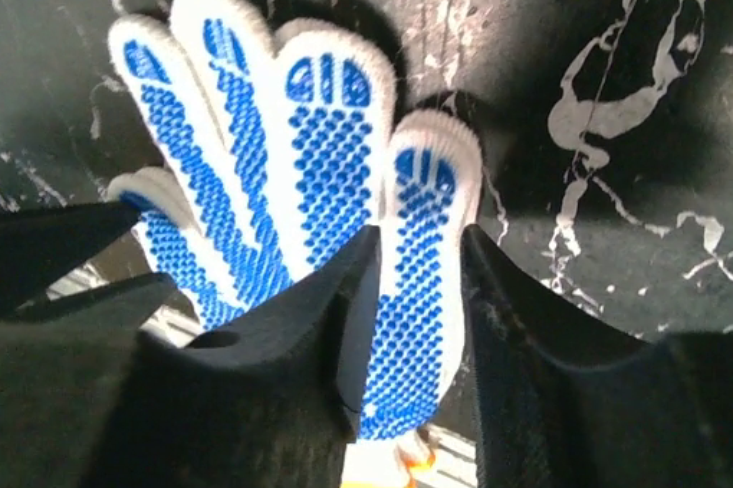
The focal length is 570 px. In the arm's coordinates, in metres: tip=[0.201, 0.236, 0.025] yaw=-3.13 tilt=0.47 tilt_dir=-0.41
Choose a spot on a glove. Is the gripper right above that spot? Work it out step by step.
Glove: at (268, 124)
Going straight down, the gripper lands at: (424, 231)
Gap right in the picture: about -0.042 m
Gap up in the picture: about 0.025 m
Picture right, in the arm's axes = (cos(yaw), sin(yaw)) = (cos(-3.13), sin(-3.13)) = (-1.000, -0.012)
Picture up, in the arm's axes = (-sin(yaw), cos(yaw)) = (0.012, -1.000)
Move = gap right * picture right + gap up * picture up = -0.042 * (-1.000, -0.012) + 0.025 * (0.012, -1.000) = (0.042, -0.024) m
Goal = tip + move = (0.201, 0.236) + (0.042, -0.024) = (0.243, 0.212) m
Distance to move = sqrt(0.042^2 + (-0.024)^2) = 0.048 m
Lined up (within 0.02 m)? 0.048 >= 0.02, so no
